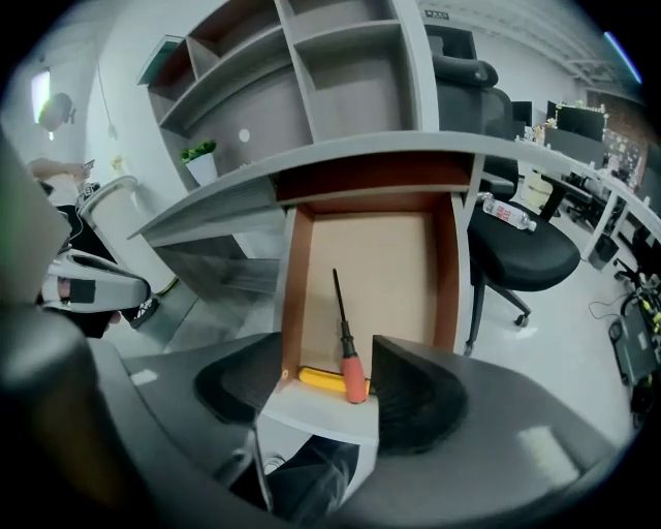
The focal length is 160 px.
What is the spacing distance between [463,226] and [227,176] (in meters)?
0.227

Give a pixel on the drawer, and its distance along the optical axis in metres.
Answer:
(295, 299), 0.192 metres

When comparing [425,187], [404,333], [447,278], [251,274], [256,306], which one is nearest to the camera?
[425,187]

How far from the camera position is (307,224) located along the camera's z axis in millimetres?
212

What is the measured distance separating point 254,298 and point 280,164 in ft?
3.259

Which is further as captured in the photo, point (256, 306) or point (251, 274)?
point (256, 306)

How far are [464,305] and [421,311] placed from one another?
0.061 meters

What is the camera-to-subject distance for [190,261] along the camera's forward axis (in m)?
0.550

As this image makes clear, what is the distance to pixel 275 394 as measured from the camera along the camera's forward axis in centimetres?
14.7

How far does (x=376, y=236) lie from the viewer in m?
0.203

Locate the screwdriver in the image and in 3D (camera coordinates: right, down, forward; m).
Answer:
[345,331], at (0.020, 0.086, 0.179)

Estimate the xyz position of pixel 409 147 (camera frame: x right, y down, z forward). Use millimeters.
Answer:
(48, -68, 76)

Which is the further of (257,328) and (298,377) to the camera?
(257,328)

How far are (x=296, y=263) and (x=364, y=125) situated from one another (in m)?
0.470

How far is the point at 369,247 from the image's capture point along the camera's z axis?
0.670ft

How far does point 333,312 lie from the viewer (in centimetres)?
20.4

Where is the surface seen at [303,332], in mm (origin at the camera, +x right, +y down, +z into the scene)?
(-37, 104, 211)

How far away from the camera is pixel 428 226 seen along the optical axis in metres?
0.184

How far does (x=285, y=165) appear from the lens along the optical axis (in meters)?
0.102
